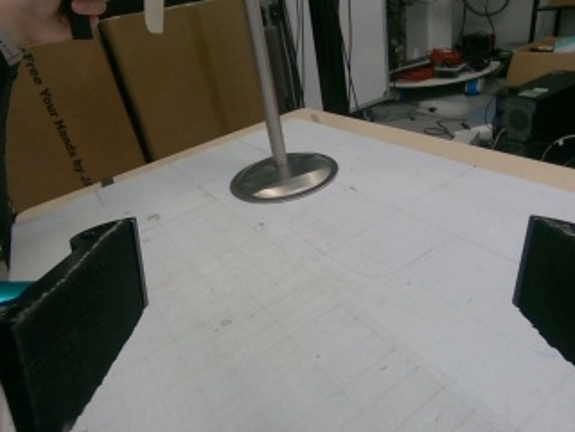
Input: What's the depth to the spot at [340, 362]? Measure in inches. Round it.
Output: 10 inches.
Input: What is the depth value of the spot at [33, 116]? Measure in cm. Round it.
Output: 179 centimetres.
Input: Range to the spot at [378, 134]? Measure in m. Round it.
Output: 0.62 metres.
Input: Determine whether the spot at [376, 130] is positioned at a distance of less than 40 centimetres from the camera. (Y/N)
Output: N.
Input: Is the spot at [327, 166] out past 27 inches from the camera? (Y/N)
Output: N.
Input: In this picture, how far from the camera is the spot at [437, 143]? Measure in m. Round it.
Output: 0.55 metres.
